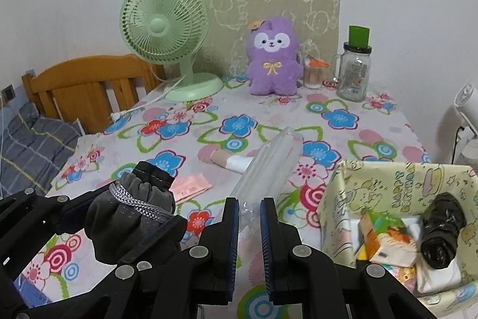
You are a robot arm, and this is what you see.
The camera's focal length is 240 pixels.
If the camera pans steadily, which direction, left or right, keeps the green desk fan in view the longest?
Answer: left
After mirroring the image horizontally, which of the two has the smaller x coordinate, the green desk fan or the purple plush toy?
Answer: the purple plush toy
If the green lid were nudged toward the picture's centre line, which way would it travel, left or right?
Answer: left
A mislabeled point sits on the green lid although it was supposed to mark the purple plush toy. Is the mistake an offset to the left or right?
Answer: right
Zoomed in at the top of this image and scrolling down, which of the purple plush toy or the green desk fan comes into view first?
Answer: the green desk fan
